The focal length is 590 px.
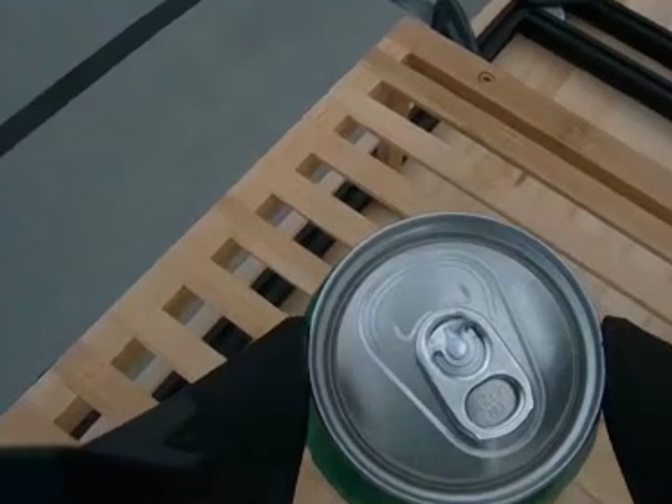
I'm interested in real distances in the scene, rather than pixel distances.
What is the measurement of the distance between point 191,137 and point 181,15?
407 mm

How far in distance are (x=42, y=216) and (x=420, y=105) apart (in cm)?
128.9

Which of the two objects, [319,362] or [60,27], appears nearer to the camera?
[319,362]

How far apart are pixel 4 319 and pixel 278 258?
1.22 m

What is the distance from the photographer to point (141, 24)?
5.302 feet

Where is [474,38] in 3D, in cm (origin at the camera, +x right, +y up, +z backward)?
(11.7, 17.9, -47.8)

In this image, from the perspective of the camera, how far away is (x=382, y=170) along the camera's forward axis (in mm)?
264

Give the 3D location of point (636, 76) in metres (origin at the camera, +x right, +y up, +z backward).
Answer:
(0.261, 0.153, -0.476)

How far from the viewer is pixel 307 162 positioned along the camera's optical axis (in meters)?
0.27

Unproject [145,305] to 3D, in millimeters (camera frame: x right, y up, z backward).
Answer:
(-74, -21, -240)

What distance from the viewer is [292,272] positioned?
0.24m

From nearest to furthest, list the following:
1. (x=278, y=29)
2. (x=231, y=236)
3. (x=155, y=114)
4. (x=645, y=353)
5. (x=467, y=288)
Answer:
(x=645, y=353) → (x=467, y=288) → (x=231, y=236) → (x=155, y=114) → (x=278, y=29)

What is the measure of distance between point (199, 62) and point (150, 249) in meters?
0.54

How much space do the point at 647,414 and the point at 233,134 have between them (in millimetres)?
1435

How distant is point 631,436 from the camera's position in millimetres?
87

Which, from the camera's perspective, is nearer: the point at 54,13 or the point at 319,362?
the point at 319,362

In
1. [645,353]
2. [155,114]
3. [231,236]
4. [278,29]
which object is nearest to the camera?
[645,353]

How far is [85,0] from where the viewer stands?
1.65m

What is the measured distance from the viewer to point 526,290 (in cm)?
10.5

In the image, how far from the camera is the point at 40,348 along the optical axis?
1.25 meters

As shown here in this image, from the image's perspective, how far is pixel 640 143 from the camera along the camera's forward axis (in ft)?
1.52

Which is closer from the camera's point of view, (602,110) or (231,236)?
(231,236)

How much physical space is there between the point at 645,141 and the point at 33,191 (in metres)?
1.32
